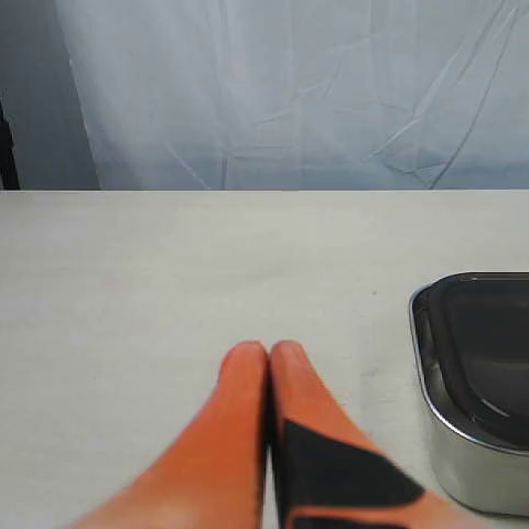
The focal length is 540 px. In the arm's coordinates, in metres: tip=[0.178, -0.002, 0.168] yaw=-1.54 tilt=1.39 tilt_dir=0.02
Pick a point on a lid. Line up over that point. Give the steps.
Lid: at (524, 341)
Spot straight below the gripper: below the image
Error right in the image ≈ 0.154 m
Error up in the image ≈ 0.155 m
Image right, in the arm's axes = (cos(yaw), sin(yaw)) = (cos(-1.54), sin(-1.54)) = (0.031, -1.000)
Image up, in the arm's axes = (-sin(yaw), cos(yaw)) = (1.000, 0.031)
Move = error right * image right + error up * image up = 0.154 * (0.031, -1.000) + 0.155 * (1.000, 0.031) = (0.160, -0.149) m
Target = tip + move = (0.178, -0.002) + (0.160, -0.149) = (0.338, -0.151) m
Length of the move = sqrt(0.160^2 + (-0.149)^2) = 0.219 m
Already lined up (within 0.02 m)? 0.219 >= 0.02, so no
